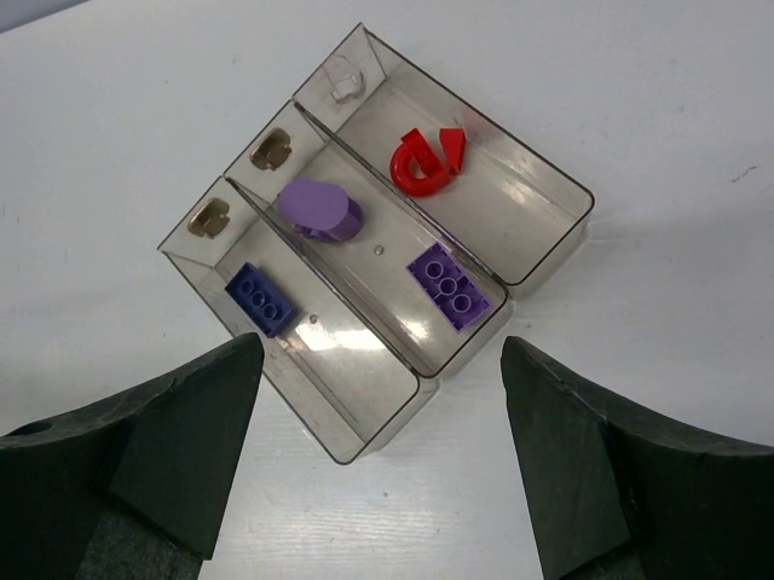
Prompt: Would the left-right distance between the small blue brick at (250,289) and the dark purple lego at (444,280) start shrinking if the small blue brick at (250,289) rolled toward the left of the picture?
Response: no

Prompt: Which way could the dark purple lego at (444,280) slide in the image and risk hitting the small blue brick at (250,289), left or right?
Response: left

